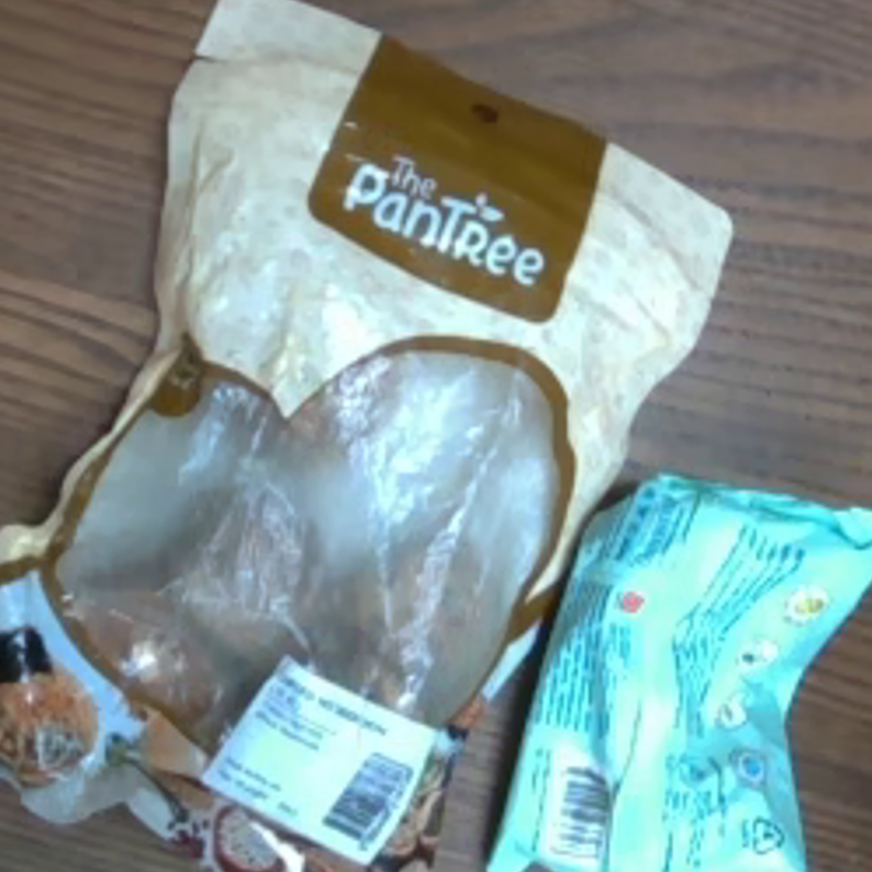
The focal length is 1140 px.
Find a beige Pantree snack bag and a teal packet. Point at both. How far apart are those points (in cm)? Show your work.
Beige Pantree snack bag: pixel (243, 635), depth ≈ 27.6 cm
Teal packet: pixel (726, 576), depth ≈ 28.5 cm
Offset across the image ≈ 12.2 cm
Depth offset = 28.5 - 27.6 = 0.9 cm
Straight-line distance = √(offset across the image² + depth offset²) = √(12.2² + 0.9²) = 12.2 cm
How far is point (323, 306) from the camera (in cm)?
27.6
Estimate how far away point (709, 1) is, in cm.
32.4
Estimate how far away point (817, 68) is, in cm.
32.6
